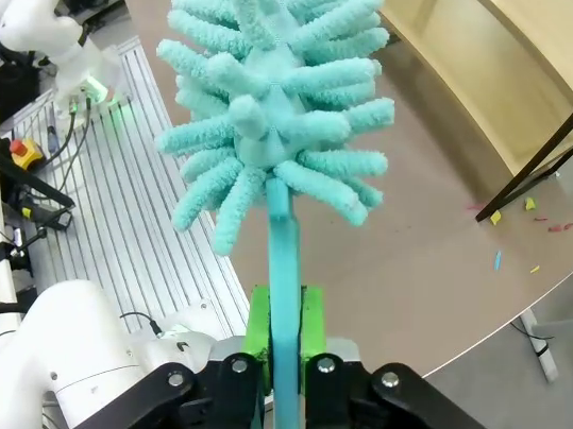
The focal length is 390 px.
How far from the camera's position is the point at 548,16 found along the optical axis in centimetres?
30.5

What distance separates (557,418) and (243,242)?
166.7cm

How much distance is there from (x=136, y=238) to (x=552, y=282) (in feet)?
2.74

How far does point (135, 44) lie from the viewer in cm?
100.2

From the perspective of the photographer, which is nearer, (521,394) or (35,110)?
(35,110)

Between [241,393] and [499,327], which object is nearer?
[241,393]

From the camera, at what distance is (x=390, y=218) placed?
61.2 centimetres

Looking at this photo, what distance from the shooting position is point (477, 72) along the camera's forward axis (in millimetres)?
493

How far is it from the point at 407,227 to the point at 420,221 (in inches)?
0.98

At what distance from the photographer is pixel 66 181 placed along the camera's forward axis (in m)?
0.88

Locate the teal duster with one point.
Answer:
[269, 96]

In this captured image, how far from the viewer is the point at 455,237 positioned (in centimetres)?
58.7

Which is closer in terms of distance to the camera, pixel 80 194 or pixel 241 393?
pixel 241 393

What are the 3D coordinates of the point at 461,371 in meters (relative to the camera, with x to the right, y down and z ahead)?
(0.729, 0.643, 1.385)

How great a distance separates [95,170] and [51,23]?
1.255ft

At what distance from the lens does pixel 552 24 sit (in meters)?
0.30

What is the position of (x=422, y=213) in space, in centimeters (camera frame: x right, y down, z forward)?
(22.4, -0.1, 60.6)

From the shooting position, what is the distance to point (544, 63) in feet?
0.98
